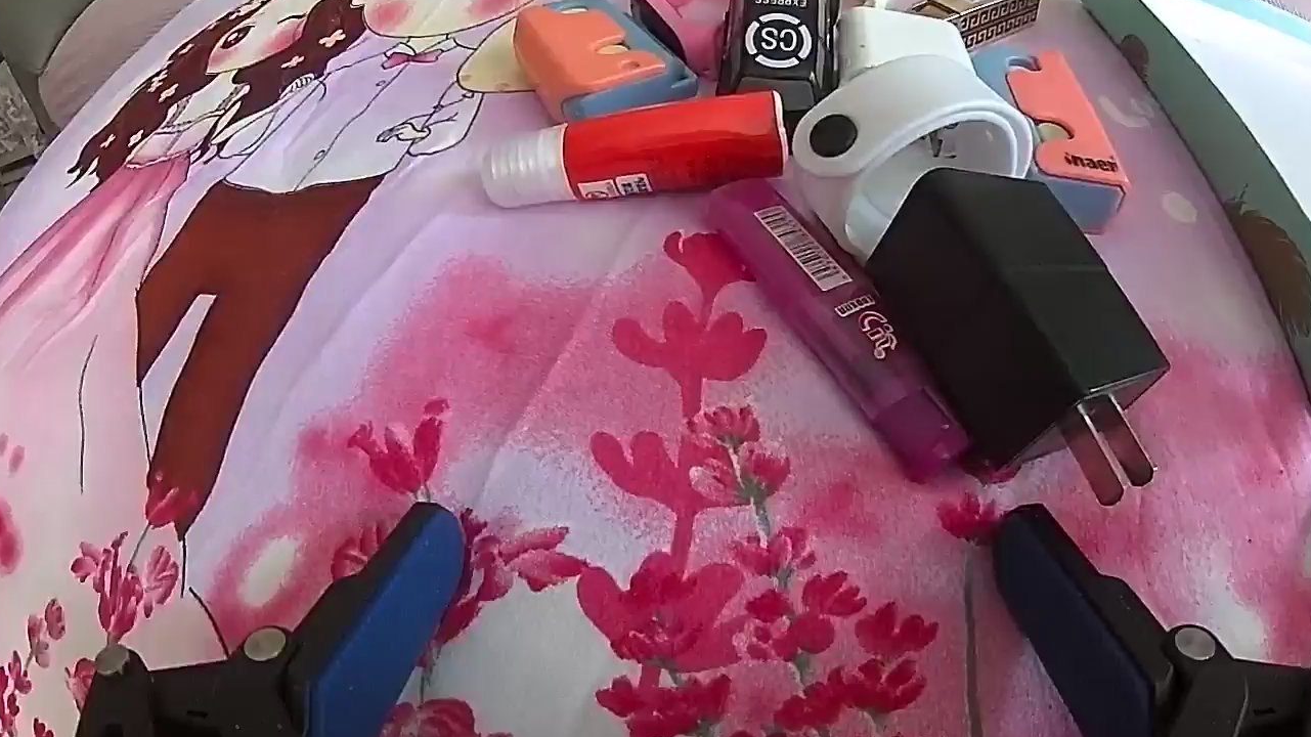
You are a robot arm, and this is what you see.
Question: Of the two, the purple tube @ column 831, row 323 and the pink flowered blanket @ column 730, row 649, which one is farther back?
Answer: It would be the purple tube.

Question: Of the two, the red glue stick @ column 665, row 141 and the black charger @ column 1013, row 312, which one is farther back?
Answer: It would be the red glue stick.

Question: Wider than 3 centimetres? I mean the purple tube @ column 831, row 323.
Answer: no

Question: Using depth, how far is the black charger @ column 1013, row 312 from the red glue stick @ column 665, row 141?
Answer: Roughly 86 millimetres.

